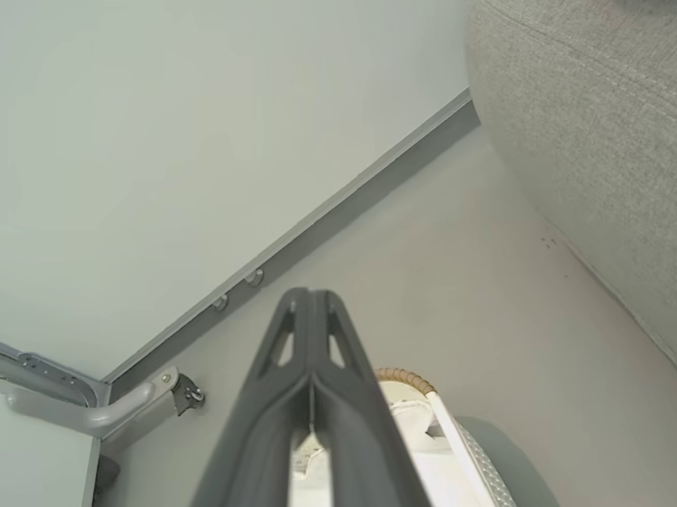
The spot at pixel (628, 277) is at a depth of 12 inches.
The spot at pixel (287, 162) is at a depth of 29 inches.
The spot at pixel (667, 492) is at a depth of 16 inches.
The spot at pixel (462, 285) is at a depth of 25 inches.
